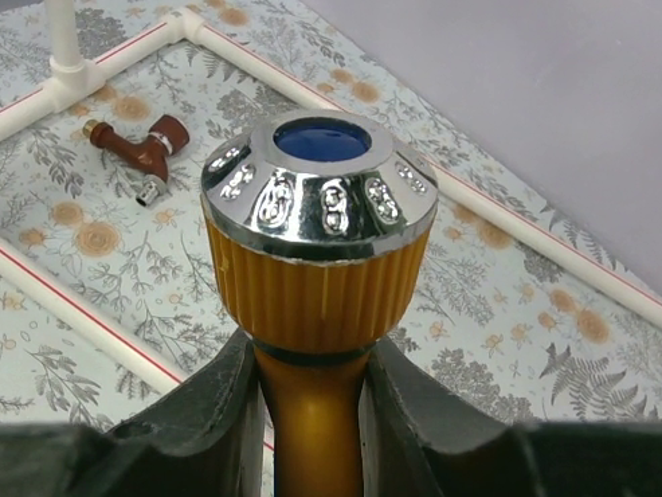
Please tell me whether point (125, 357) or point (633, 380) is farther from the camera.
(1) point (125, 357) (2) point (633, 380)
2
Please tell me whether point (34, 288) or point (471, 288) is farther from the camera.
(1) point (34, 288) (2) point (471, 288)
2
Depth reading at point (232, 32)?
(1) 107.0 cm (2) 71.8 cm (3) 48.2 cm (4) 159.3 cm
2
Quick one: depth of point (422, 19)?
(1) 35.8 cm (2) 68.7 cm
2
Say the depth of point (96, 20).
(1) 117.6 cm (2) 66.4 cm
2
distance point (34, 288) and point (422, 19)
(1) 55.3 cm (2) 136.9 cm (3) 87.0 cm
1
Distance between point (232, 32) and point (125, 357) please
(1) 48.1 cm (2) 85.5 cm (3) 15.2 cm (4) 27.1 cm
1
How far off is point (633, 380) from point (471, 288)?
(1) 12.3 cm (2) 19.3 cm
2
